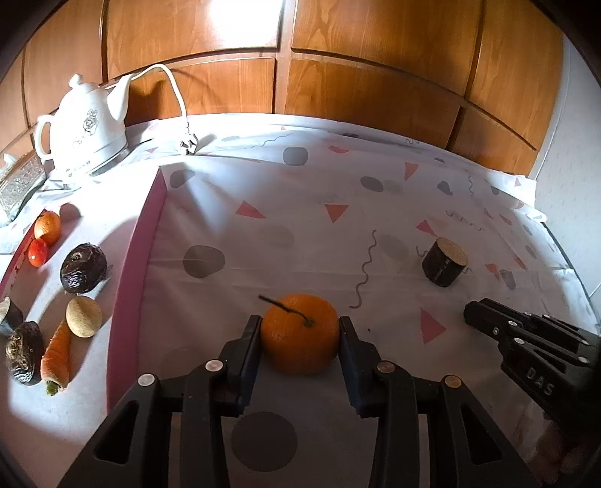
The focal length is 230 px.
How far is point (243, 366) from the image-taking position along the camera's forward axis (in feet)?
0.261

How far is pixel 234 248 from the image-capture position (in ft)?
0.536

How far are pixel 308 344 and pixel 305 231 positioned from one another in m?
0.111

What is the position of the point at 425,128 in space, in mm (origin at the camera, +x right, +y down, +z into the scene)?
(268, -281, 373)

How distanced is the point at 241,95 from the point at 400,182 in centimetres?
31.5

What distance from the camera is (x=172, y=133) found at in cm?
32.4

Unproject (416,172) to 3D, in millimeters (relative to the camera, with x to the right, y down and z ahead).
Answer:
(169, -128, 284)

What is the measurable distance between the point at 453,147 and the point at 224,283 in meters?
0.550

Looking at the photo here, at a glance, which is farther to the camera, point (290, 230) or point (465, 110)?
point (465, 110)

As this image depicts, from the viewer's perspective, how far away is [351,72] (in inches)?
11.93

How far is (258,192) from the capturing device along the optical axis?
0.712ft

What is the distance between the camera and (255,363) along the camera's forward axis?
93 mm

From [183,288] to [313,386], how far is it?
0.319 feet

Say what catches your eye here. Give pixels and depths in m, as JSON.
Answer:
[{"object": "pink tray", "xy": [130, 300], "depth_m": 0.104}, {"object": "cloth", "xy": [301, 225], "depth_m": 0.193}]

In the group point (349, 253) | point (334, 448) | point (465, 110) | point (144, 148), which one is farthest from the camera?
point (465, 110)

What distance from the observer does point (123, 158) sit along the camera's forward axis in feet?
0.925

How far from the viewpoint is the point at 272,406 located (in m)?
0.096

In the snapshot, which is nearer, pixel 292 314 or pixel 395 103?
pixel 292 314
